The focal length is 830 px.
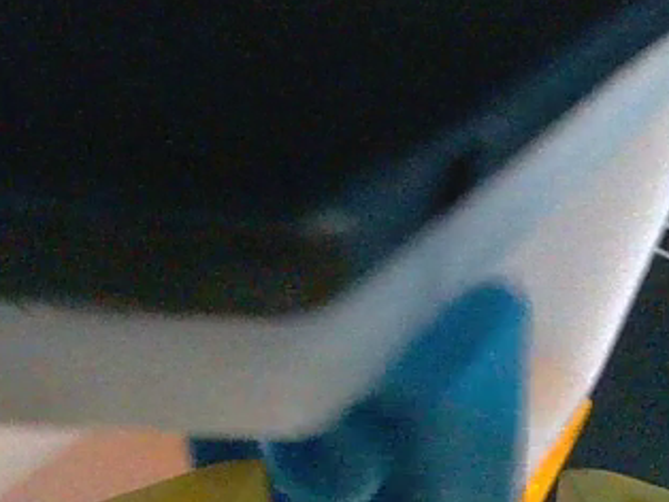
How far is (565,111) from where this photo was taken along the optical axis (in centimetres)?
8.0

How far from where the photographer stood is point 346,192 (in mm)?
54

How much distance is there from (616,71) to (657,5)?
0.038 ft

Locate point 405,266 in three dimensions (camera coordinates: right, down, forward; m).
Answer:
(0.006, 0.001, 0.064)

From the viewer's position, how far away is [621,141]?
10.3cm

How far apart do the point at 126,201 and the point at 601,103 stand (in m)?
0.058

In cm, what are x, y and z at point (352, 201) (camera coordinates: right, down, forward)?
(0.1, -0.3, 5.5)

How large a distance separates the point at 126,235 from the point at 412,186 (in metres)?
0.020

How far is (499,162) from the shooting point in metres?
0.071

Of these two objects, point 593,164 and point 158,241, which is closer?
point 158,241

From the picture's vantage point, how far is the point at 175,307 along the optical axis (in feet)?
0.178

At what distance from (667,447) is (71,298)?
56.7cm

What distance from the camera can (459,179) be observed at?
0.213ft

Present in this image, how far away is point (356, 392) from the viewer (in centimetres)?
6.6

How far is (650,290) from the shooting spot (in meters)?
0.538

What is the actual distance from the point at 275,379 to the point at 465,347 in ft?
0.088

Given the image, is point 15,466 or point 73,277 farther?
point 15,466

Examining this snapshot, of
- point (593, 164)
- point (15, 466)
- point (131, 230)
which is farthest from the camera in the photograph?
point (15, 466)

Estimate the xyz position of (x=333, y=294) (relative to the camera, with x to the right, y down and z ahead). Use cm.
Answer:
(0.0, 0.3, 5.7)

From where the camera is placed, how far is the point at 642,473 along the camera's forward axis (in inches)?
22.19

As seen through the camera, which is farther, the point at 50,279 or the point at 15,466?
the point at 15,466

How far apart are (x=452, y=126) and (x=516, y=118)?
1.1cm

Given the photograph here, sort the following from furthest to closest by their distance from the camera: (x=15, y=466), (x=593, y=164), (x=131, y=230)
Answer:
(x=15, y=466)
(x=593, y=164)
(x=131, y=230)
